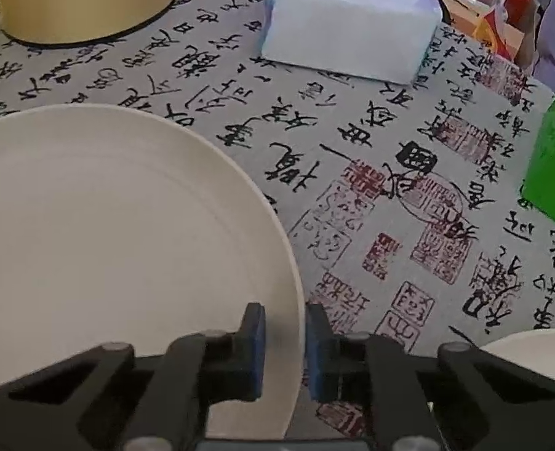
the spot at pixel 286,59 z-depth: 27.7 cm
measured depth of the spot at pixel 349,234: 22.0 cm
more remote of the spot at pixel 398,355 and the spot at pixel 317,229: the spot at pixel 317,229
